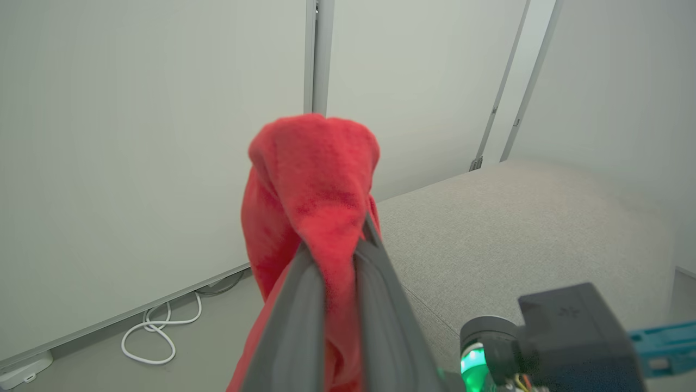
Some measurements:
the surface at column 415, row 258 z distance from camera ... 47.2 cm
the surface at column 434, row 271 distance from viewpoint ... 44.3 cm
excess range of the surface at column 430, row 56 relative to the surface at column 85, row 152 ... 44.6 cm
